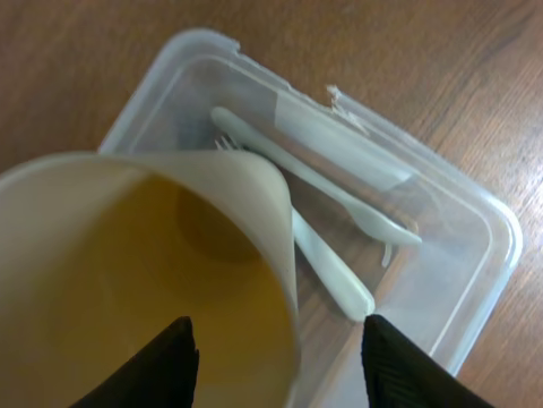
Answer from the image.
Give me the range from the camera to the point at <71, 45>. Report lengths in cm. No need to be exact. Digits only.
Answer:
27
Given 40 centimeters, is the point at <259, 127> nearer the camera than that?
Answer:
Yes
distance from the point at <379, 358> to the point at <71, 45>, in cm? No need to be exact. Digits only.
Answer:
30
